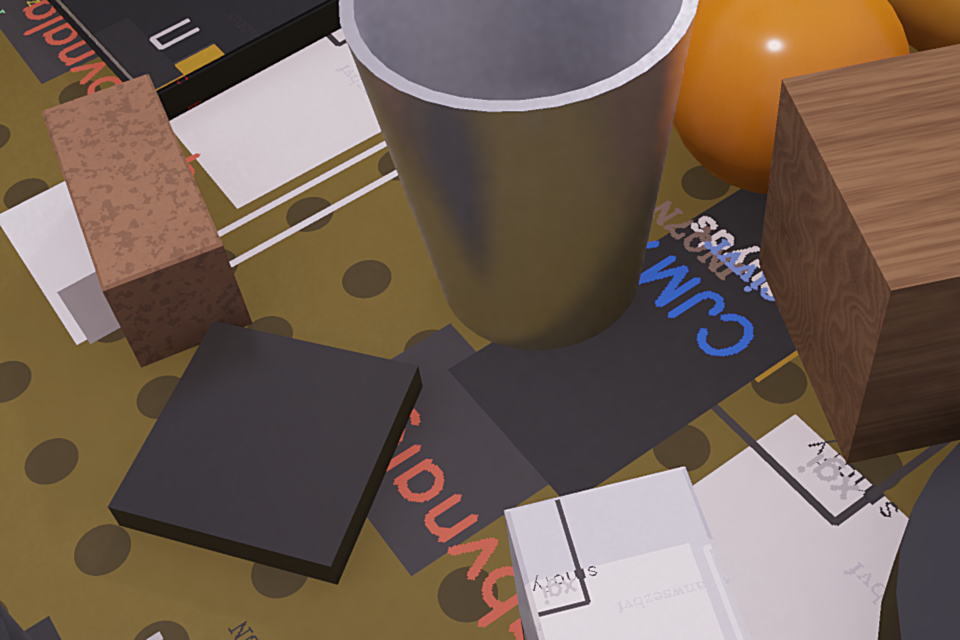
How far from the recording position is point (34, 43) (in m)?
0.41

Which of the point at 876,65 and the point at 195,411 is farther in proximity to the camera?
the point at 195,411

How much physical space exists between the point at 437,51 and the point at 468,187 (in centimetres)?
5.5

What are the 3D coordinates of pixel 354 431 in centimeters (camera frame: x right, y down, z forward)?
(-2.9, 2.6, 29.7)

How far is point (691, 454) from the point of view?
295mm

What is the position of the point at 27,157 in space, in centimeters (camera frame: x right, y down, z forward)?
(-13.6, -4.9, 37.9)

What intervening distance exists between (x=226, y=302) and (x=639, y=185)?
0.11 metres

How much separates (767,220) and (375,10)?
0.11 metres

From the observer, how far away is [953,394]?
0.900ft

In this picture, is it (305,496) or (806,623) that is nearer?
(806,623)

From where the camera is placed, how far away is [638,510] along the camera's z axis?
0.640 ft

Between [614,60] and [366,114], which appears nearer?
[614,60]

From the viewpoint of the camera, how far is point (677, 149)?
35.7cm

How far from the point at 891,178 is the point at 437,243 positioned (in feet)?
0.33

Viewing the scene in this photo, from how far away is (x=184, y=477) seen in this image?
0.29m

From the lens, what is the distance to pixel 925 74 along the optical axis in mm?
276

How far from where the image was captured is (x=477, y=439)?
0.993 ft
